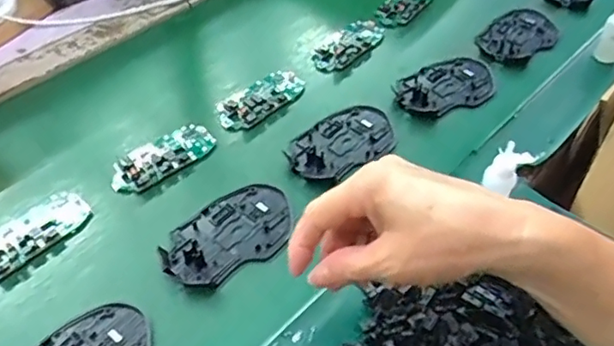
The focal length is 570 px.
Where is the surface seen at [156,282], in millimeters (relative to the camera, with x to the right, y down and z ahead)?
(-113, 82, 428)

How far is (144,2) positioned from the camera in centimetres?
70.5

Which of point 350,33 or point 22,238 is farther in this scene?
point 350,33

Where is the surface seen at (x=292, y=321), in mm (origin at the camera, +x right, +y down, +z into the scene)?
(-10, 105, 400)

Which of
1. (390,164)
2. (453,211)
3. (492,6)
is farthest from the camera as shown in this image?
(492,6)

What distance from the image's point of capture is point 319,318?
40.1cm

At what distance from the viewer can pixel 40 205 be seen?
48.6 cm

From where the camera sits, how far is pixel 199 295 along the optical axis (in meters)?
0.427

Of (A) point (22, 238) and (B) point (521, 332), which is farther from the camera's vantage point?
(A) point (22, 238)

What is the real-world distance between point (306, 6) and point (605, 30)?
42.0 centimetres

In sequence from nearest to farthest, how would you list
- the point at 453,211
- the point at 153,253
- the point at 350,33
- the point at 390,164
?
the point at 453,211 < the point at 390,164 < the point at 153,253 < the point at 350,33

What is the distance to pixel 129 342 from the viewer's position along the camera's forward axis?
397mm

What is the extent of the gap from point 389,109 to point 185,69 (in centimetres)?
35.3

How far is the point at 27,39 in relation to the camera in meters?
0.667

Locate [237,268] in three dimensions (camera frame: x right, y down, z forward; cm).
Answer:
(-5.4, 7.4, 44.4)

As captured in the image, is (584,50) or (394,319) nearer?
(394,319)

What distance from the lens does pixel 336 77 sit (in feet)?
2.024

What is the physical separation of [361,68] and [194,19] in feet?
0.852

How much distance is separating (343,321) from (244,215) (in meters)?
0.129

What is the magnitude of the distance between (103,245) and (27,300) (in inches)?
2.61

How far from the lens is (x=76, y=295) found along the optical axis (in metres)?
0.426

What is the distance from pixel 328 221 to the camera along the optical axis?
1.053 feet

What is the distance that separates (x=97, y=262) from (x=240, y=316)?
125 mm
